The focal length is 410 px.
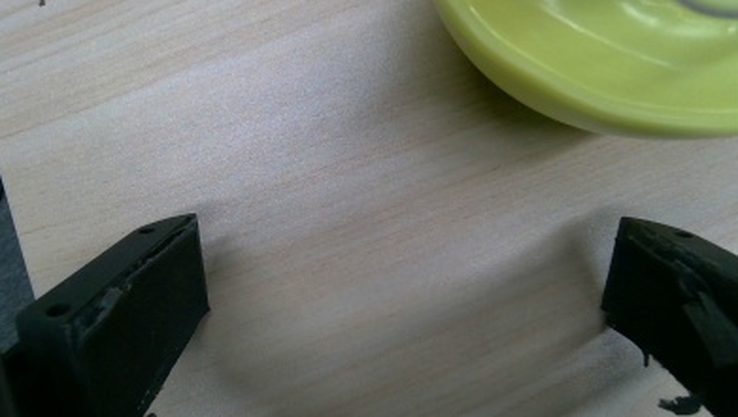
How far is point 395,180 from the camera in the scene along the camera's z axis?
0.336 feet

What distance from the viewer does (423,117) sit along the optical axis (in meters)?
0.10

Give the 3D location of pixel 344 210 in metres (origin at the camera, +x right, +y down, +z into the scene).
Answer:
(-0.006, 0.000, 0.102)

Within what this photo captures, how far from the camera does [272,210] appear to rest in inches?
4.00

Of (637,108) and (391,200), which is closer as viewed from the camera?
(637,108)

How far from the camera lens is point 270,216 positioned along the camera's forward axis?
0.333ft

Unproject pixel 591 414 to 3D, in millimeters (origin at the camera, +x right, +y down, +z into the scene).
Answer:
(52, 48, 95)

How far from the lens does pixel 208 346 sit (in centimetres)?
9.8

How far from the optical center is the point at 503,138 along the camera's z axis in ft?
0.34

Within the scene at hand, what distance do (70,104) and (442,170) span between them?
0.10 metres

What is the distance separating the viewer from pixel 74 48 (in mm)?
107

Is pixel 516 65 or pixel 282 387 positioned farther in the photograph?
pixel 282 387

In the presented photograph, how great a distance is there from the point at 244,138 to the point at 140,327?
53mm

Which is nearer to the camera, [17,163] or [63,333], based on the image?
[63,333]

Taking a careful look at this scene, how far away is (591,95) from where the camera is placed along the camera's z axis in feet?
0.20

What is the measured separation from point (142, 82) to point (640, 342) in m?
0.13

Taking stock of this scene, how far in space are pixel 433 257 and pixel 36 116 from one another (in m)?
0.11

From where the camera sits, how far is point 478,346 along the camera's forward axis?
0.10 meters

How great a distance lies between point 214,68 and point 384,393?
0.09 m

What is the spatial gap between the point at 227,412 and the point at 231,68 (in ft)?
0.28

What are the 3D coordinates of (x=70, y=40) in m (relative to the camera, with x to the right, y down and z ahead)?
(-0.079, -0.044, 0.108)
